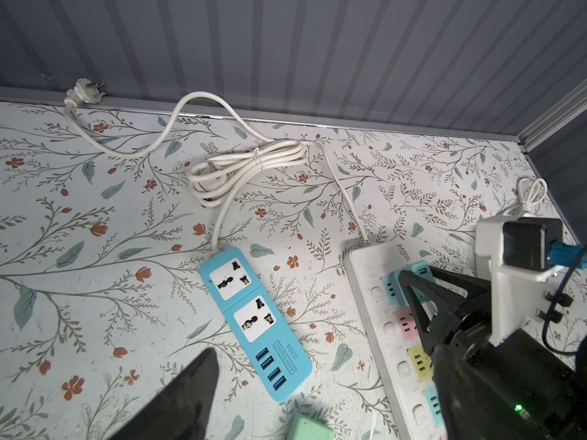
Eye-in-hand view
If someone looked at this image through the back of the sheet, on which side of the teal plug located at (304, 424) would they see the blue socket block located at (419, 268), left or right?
left
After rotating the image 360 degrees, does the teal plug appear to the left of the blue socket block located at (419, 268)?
yes
